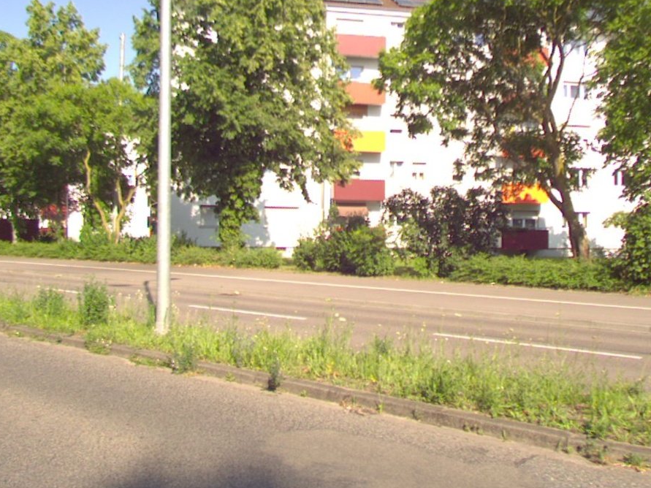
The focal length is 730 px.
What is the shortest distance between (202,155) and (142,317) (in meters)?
17.9

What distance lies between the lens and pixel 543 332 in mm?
10560

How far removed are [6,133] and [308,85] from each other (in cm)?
1729

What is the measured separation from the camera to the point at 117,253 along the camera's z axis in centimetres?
3154

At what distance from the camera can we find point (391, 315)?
12705 mm

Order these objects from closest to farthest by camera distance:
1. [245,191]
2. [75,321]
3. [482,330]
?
[75,321] → [482,330] → [245,191]

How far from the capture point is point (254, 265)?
2573 cm

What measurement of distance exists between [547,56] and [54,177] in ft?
87.0

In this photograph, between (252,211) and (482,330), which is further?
(252,211)

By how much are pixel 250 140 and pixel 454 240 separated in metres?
8.64

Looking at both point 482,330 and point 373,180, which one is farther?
point 373,180

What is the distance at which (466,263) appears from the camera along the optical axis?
22126 millimetres

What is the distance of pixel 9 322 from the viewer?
10057 millimetres

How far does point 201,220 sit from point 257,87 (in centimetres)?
1627

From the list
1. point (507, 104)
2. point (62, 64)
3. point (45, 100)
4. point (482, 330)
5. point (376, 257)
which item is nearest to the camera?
point (482, 330)

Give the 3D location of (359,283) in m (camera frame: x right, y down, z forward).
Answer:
(0.89, 0.98, 18.84)

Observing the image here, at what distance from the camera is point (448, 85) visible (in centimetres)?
1894

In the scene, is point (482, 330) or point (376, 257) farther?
point (376, 257)

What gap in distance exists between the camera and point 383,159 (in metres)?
42.0

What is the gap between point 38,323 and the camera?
383 inches

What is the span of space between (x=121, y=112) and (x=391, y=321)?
23.7 metres

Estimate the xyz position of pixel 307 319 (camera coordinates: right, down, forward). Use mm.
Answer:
(-282, 1170, 11726)

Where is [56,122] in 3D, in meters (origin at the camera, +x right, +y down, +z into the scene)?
(-12.16, -5.38, 33.05)
